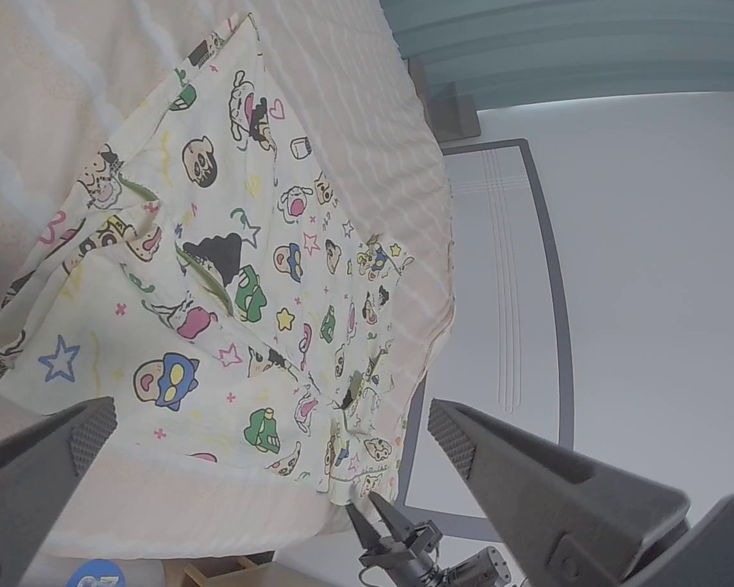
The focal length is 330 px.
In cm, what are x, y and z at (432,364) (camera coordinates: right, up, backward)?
(21.0, -22.4, -108.1)

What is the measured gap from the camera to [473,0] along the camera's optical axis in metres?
1.126

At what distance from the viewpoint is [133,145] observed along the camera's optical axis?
0.155m

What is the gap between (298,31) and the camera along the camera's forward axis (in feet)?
1.184

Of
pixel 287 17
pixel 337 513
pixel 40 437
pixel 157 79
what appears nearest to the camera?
pixel 40 437

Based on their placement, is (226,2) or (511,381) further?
(511,381)

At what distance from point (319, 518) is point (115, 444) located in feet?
1.219

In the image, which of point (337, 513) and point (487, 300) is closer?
point (337, 513)

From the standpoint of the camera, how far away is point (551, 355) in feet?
3.200

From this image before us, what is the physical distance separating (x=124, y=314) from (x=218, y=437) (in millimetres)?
130

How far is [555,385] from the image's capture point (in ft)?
3.038

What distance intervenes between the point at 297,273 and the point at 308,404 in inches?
5.98

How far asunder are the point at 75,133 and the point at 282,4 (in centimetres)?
35.4

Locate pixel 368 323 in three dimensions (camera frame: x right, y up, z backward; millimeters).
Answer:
(3, -49, -562)

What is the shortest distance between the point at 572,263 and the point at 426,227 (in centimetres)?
63.8

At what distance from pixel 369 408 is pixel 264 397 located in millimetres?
327

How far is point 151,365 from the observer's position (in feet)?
0.567

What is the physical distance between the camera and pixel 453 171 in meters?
1.441

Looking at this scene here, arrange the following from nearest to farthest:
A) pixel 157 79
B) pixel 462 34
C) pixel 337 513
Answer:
pixel 157 79, pixel 337 513, pixel 462 34

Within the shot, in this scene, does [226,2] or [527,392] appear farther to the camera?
[527,392]

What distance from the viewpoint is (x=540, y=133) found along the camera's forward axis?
1.440 m

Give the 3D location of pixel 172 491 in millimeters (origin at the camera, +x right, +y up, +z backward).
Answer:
(-128, -150, -198)

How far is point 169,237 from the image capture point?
0.483 ft
